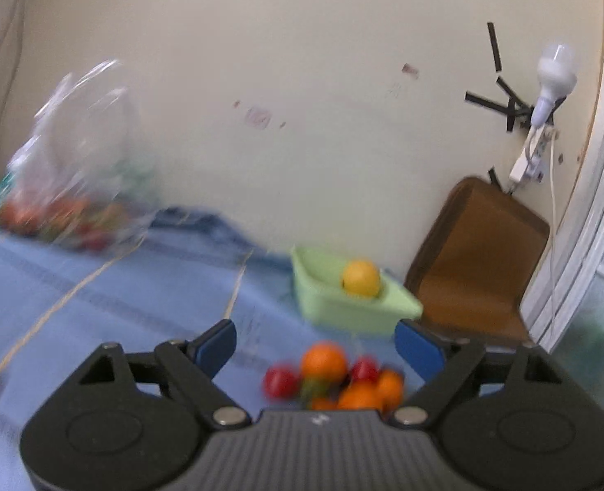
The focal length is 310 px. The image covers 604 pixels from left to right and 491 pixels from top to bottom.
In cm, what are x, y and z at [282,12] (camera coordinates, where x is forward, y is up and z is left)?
(36.6, 35.3, 3.5)

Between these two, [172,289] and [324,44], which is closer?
[172,289]

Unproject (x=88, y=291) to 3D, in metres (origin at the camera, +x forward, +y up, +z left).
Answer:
(0.244, -0.043, 0.211)

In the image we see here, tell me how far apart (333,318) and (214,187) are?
26.8 centimetres

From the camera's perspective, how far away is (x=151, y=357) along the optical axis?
0.087 metres

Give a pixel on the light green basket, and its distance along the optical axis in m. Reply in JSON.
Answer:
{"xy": [353, 311], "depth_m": 0.347}

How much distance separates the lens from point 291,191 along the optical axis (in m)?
0.475

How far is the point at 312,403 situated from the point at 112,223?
1.035ft

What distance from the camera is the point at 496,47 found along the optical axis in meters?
0.409

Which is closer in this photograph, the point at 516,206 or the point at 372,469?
the point at 372,469

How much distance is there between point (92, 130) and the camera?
27.8cm

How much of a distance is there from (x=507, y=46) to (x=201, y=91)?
577 millimetres

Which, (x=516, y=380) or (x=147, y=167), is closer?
(x=516, y=380)

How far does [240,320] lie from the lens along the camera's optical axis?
0.311 metres

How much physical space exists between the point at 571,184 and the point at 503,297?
1.180 feet

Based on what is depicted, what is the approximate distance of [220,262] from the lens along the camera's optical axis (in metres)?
0.404

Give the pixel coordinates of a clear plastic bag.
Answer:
(77, 168)

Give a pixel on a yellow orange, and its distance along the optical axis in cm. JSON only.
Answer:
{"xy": [360, 278], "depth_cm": 42.3}

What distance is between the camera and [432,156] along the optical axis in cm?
47.9

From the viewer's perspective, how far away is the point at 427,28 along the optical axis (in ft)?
1.285
